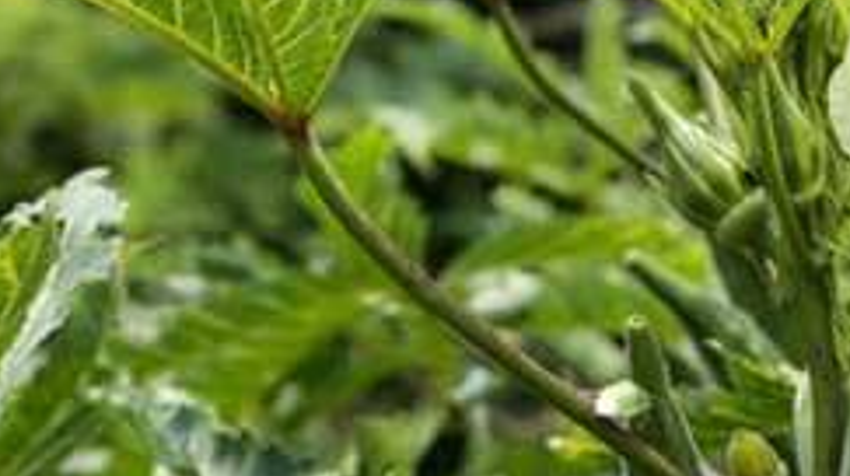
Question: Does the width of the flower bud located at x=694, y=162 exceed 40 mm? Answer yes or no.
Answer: no

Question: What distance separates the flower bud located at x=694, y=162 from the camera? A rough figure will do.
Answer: The flower bud located at x=694, y=162 lies at roughly 955 mm from the camera.

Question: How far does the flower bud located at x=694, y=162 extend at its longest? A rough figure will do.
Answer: A ruler laid along the flower bud located at x=694, y=162 would read about 34 mm.

